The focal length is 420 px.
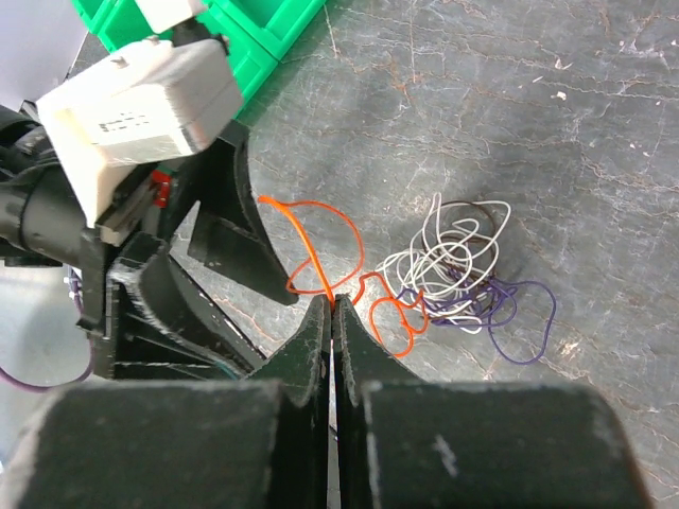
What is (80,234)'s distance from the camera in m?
0.176

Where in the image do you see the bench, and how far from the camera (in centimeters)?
(594, 127), 31.1 centimeters

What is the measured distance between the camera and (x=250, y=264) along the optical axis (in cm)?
25.8

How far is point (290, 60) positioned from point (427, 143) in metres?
0.180

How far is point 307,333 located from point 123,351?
13.2 centimetres

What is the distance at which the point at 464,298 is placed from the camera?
349 millimetres

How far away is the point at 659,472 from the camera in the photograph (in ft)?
0.097

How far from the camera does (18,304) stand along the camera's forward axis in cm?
63.8

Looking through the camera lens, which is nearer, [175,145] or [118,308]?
[175,145]

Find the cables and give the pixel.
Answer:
(456, 270)

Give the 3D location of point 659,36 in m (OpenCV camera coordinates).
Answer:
(0.231, -0.157, 0.296)

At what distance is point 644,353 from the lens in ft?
0.959

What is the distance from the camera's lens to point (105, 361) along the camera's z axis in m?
0.192

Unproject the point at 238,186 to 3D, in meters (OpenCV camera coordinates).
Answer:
(-0.053, -0.037, 0.221)

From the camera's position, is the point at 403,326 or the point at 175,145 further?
the point at 403,326

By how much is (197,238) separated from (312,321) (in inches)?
6.34

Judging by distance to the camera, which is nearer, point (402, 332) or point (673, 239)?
point (673, 239)

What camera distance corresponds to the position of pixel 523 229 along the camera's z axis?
0.330 metres

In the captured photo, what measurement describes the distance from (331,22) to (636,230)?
332 millimetres
